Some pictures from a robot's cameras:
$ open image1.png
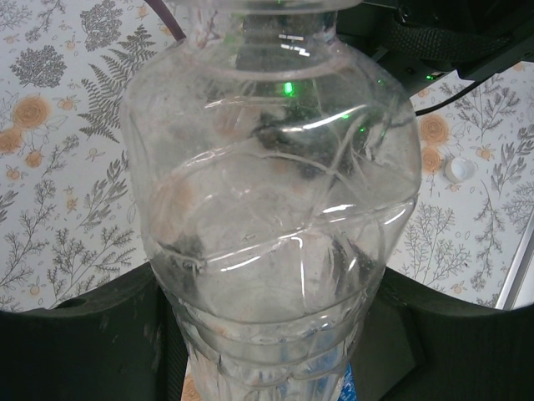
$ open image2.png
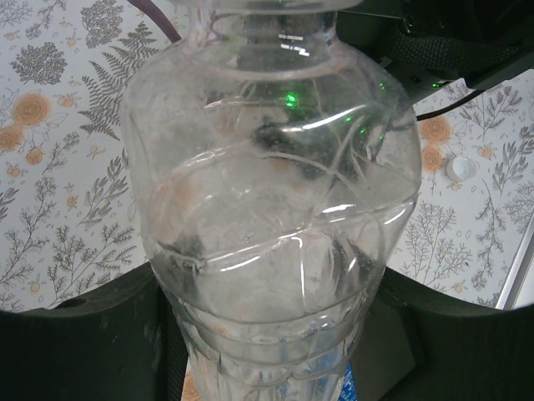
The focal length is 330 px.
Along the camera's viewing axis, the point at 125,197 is 0.366 m out.
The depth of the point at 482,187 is 0.391 m.
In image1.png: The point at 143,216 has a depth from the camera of 0.362 m.
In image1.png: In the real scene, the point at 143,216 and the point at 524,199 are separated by 0.452 m, point to point.
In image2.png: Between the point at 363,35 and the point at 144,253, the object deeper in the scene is the point at 144,253.
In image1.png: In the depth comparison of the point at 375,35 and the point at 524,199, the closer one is the point at 375,35.
